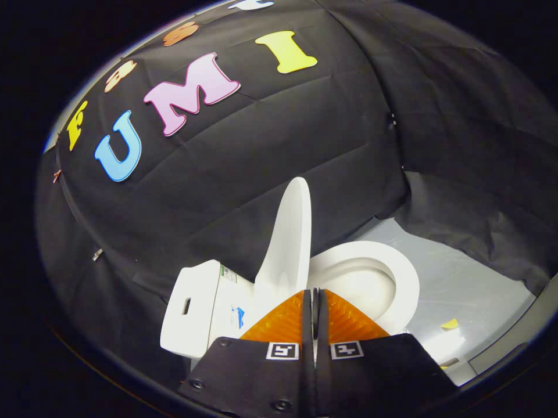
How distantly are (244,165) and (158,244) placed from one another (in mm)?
736

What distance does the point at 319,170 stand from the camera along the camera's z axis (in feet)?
2.656

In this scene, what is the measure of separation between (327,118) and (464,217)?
866mm

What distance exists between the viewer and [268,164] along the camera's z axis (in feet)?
2.521

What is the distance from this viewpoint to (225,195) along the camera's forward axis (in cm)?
82.2

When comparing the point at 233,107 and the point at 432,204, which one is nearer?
the point at 233,107

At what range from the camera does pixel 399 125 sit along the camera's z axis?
667 mm

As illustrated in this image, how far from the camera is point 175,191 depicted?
30.52 inches

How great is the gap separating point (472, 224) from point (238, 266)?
1.328 meters

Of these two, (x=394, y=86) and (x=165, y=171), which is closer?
(x=394, y=86)

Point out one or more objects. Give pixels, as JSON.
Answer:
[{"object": "cistern", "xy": [201, 307]}, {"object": "toilet lid", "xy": [290, 232]}, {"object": "small yellow scrap", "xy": [450, 324]}]

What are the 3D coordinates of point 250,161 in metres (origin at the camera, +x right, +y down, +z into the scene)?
(-0.123, -0.224, 0.755)

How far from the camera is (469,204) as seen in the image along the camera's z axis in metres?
0.502

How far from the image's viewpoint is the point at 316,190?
33.92 inches

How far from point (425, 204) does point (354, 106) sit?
2.393ft

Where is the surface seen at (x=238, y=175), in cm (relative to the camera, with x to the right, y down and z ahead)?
(-17.7, -16.2, 78.0)

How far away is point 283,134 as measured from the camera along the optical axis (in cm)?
70.5
